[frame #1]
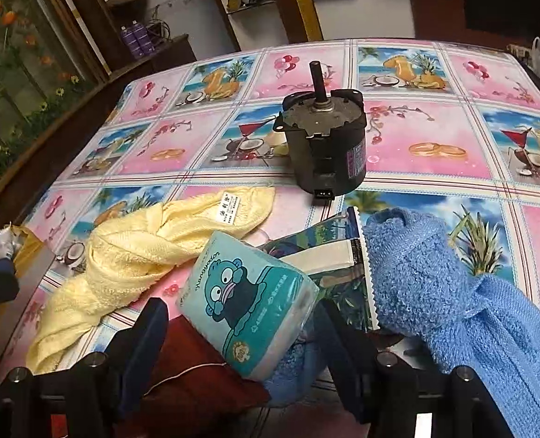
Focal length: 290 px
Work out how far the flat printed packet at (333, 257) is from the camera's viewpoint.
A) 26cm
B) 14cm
B
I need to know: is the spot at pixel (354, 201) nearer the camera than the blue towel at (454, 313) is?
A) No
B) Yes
A
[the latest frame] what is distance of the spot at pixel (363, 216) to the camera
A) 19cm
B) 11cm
A
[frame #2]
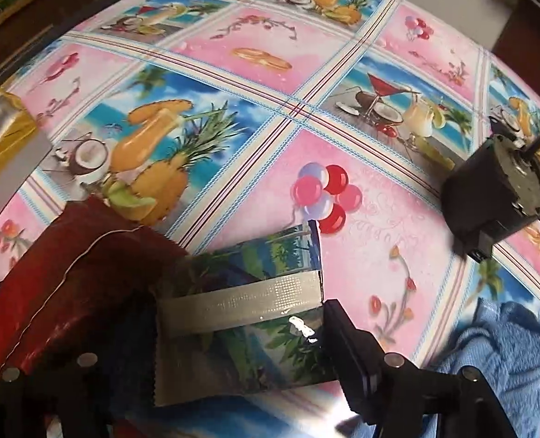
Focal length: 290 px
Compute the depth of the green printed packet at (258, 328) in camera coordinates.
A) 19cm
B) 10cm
B
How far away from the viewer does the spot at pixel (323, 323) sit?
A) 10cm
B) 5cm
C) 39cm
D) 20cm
A
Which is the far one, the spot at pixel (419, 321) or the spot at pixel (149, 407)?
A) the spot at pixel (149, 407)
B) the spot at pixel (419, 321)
B
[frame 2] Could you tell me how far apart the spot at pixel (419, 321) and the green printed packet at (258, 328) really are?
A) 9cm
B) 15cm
A
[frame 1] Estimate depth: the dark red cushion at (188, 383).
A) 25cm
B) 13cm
B
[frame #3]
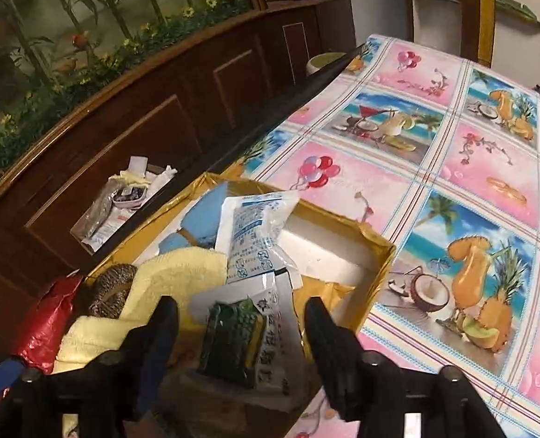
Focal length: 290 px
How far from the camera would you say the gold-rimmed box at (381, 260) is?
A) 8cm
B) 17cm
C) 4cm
B
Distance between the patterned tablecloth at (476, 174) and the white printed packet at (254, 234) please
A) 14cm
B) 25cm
B
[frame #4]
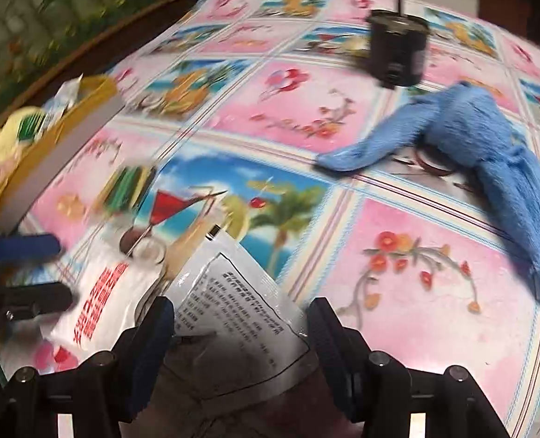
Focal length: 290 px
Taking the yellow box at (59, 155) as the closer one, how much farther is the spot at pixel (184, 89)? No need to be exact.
5cm.
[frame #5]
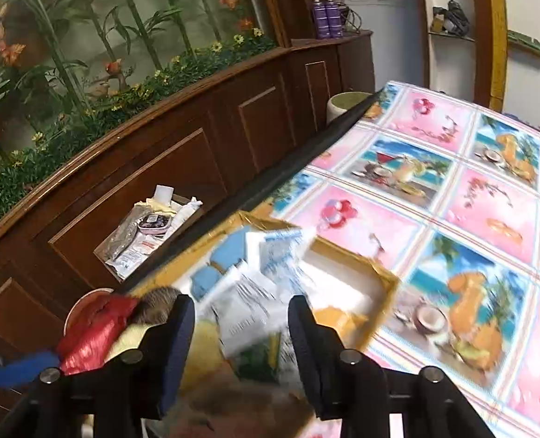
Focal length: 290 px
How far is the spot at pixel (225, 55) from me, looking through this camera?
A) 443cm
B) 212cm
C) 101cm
C
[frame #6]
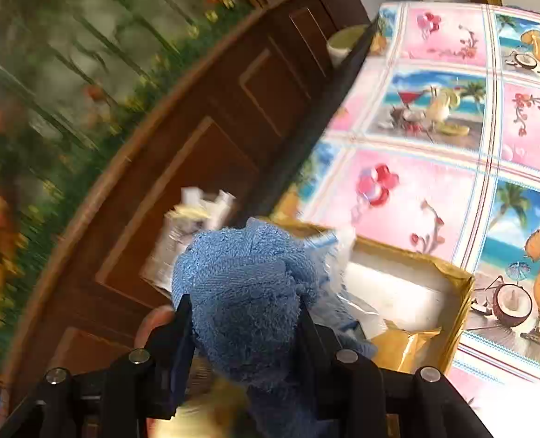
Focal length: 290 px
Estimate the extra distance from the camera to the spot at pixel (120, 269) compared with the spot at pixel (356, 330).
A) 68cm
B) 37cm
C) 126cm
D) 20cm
A
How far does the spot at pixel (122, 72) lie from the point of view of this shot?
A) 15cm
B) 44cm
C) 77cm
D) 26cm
C
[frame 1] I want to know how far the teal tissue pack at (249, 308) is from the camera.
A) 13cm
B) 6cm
A
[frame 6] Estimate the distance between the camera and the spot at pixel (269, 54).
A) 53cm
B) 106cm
B
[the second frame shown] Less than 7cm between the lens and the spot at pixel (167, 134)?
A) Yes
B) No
B
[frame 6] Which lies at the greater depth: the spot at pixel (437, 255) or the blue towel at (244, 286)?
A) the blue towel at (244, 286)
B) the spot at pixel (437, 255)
B
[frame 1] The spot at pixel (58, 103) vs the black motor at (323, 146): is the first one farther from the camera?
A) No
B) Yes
B
